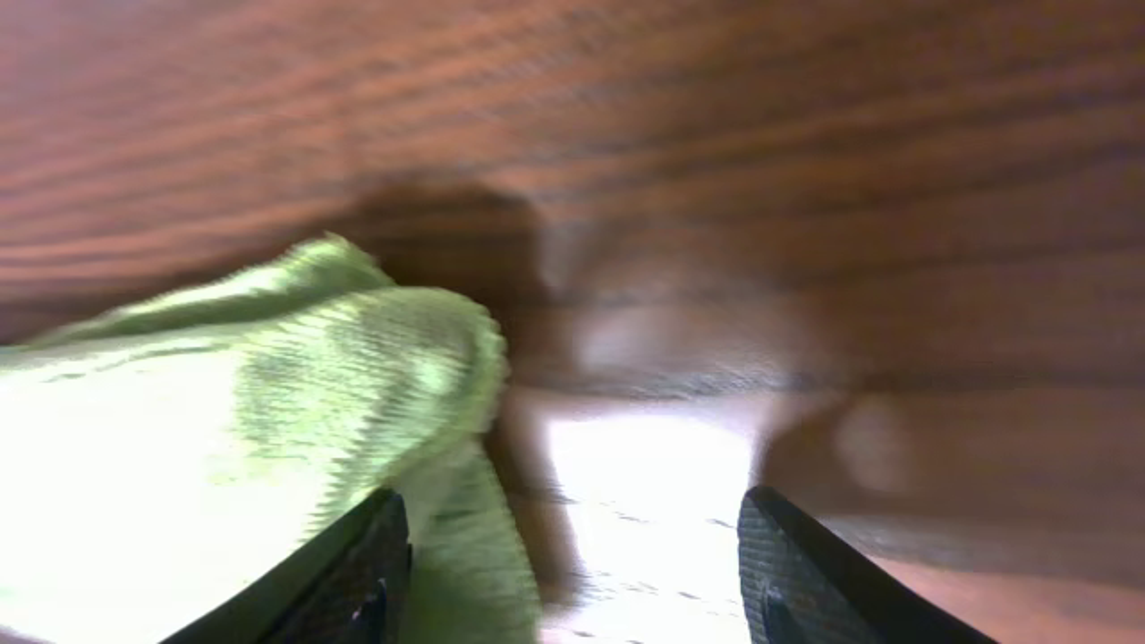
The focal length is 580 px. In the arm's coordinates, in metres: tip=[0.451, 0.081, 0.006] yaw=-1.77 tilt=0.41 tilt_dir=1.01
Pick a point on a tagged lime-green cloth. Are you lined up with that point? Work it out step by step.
Tagged lime-green cloth: pixel (340, 419)
Where the gripper would land: (599, 482)
Offset right in the picture: about -0.031 m
Offset up in the picture: about 0.020 m
Picture right, in the arm's axes = (cos(yaw), sin(yaw)) = (cos(-1.77), sin(-1.77)) = (-0.198, -0.980)
Picture up, in the arm's axes = (-sin(yaw), cos(yaw)) = (0.980, -0.198)
Move = offset right * picture right + offset up * picture up = -0.031 * (-0.198, -0.980) + 0.020 * (0.980, -0.198) = (0.026, 0.026) m
Target = tip + move = (0.451, 0.081) + (0.026, 0.026) = (0.477, 0.107) m
Distance to move = sqrt(0.026^2 + 0.026^2) = 0.037 m
Lined up (within 0.02 m)? 0.037 >= 0.02, so no
